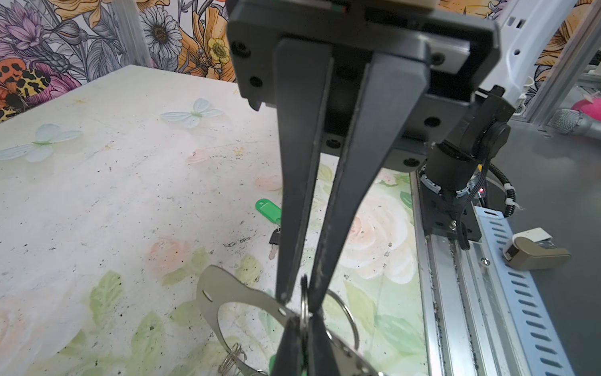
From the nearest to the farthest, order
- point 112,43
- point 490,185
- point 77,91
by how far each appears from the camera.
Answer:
1. point 490,185
2. point 77,91
3. point 112,43

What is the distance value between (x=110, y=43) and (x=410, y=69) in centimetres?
87.7

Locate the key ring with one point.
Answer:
(232, 361)

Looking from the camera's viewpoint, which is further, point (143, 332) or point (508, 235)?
point (508, 235)

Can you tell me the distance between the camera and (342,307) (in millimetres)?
278

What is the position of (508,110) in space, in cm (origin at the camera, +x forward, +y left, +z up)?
(30.7, -24.4, 8.6)

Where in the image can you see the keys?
(274, 238)

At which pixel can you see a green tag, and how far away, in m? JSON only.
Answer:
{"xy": [268, 209], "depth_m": 0.368}

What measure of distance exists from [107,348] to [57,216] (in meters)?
0.196

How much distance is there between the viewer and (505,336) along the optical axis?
0.866 feet

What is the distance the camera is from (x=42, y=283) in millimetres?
282

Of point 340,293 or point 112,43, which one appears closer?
point 340,293

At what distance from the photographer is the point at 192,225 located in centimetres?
34.4

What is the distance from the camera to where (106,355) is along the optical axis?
239 mm

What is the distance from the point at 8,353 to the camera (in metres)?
0.238

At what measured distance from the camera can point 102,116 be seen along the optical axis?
52.3 cm

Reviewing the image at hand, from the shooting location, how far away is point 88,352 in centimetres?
24.0

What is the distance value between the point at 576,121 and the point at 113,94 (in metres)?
0.977

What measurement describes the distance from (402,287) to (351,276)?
57 millimetres

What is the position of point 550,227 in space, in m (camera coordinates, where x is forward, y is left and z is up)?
(0.370, -0.352, -0.051)
